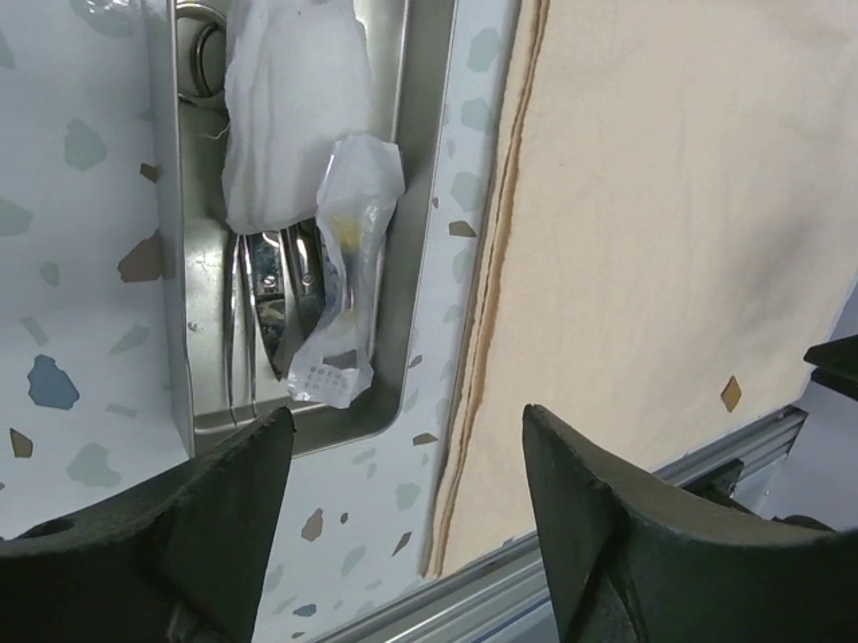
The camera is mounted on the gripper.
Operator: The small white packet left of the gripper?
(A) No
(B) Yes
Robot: B
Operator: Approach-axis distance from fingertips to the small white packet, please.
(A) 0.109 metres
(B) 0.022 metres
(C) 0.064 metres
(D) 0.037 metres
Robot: C
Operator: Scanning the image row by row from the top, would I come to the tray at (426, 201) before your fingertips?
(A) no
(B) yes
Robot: B
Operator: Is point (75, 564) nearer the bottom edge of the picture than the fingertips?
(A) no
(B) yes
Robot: B
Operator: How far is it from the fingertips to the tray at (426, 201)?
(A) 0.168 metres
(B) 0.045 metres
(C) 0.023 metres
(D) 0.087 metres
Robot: D
